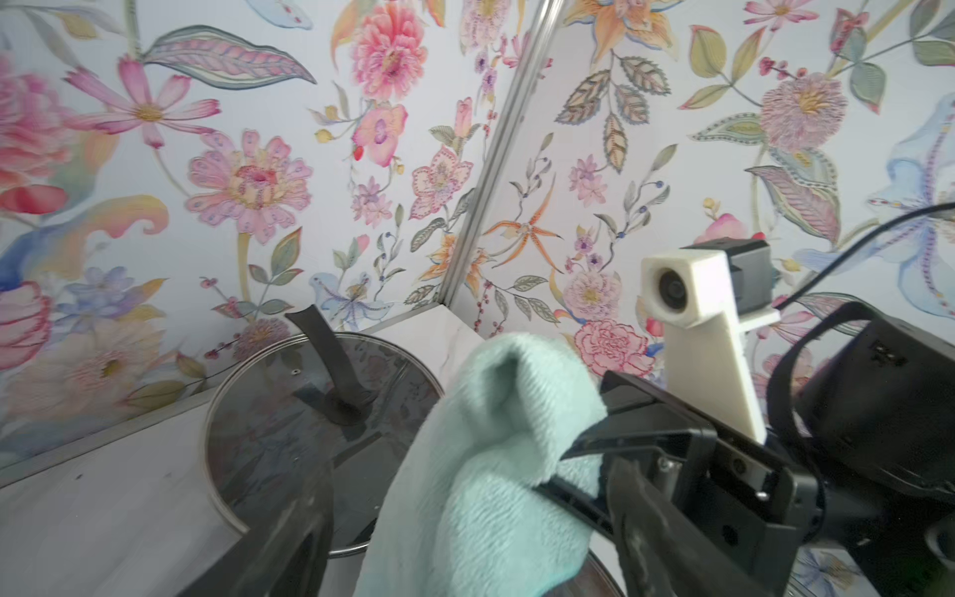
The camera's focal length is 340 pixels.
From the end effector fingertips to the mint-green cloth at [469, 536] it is 41 mm.
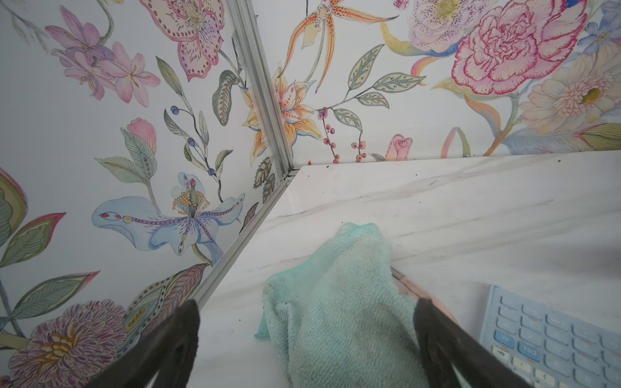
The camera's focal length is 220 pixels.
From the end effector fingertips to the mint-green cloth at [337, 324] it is 73 mm.
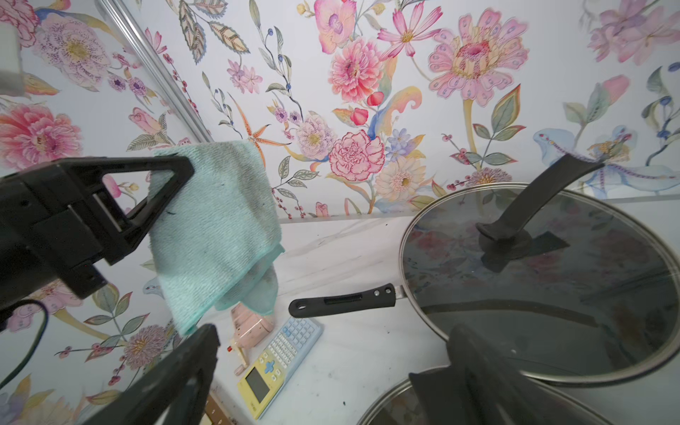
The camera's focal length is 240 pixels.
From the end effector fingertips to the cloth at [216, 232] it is 168 mm.
